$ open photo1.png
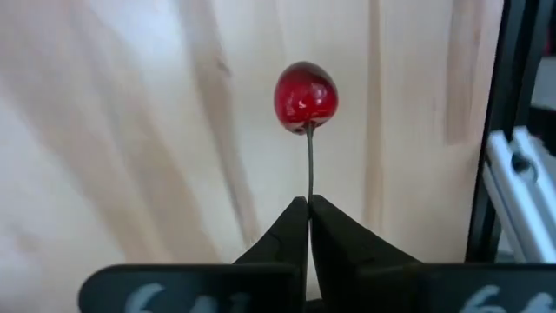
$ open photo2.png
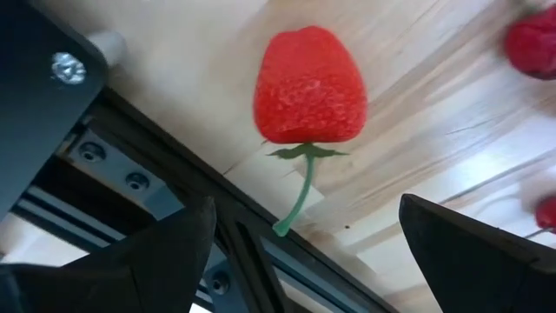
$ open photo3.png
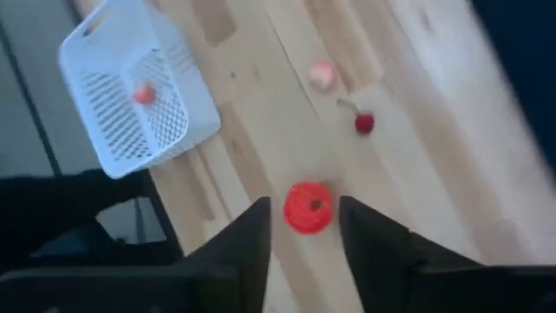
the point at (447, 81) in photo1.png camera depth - 13 cm
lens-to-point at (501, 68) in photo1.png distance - 13 cm
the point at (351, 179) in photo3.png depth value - 34 cm
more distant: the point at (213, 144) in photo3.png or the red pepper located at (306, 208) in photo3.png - the point at (213, 144) in photo3.png
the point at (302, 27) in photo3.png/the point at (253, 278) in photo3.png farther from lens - the point at (302, 27) in photo3.png
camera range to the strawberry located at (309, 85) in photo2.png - 8 cm
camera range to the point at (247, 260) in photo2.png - 13 cm
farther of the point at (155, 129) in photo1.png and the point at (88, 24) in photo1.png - the point at (155, 129) in photo1.png
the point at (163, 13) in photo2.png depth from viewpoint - 10 cm
